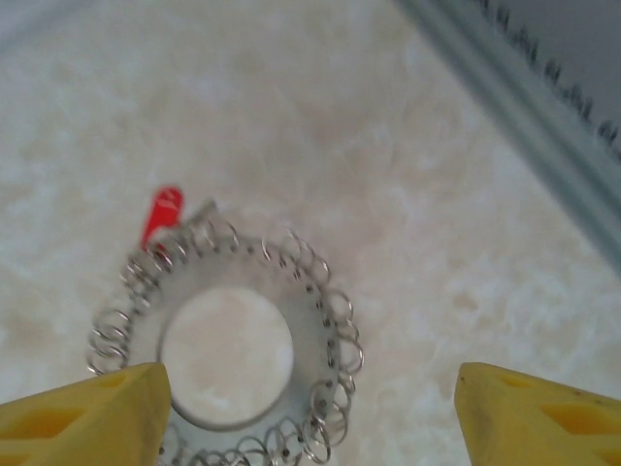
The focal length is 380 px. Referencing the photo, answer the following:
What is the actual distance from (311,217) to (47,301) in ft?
0.62

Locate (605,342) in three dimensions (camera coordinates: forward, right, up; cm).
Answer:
(20.9, 16.3, -5.8)

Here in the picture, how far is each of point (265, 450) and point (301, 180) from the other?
0.17 m

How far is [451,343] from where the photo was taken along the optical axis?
219 millimetres

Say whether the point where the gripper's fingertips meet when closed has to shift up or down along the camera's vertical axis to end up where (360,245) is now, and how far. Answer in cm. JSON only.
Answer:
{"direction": "up", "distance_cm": 3.0}

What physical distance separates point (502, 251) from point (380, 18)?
18.5 cm

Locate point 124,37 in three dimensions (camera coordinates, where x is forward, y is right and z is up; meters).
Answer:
(0.302, -0.149, 0.160)

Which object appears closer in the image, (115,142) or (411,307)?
(411,307)

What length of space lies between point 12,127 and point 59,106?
4.2 centimetres

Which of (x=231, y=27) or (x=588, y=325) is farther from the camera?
(x=231, y=27)

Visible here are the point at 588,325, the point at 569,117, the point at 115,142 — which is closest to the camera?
the point at 588,325

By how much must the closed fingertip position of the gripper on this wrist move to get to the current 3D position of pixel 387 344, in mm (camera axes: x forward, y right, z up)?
(130, 44, -27)

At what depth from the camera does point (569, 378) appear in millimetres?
207

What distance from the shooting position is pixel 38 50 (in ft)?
1.02

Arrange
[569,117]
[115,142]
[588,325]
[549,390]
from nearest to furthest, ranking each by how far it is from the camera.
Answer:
1. [549,390]
2. [588,325]
3. [569,117]
4. [115,142]

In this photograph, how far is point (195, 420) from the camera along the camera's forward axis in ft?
0.75

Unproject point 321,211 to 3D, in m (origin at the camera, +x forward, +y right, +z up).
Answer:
(0.247, 0.007, 0.017)

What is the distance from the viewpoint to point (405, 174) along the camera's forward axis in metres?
0.25

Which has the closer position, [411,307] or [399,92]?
[411,307]

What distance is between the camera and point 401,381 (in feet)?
0.71

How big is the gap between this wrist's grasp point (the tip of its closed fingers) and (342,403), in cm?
14.1

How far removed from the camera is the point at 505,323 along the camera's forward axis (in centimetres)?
21.8

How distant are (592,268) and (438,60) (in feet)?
0.54

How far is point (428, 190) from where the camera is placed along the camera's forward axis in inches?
9.49

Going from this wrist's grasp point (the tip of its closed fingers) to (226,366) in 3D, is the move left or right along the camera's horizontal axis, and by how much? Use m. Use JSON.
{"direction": "left", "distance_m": 0.052}

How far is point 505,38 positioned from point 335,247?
7.77 inches

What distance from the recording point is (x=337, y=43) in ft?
0.90
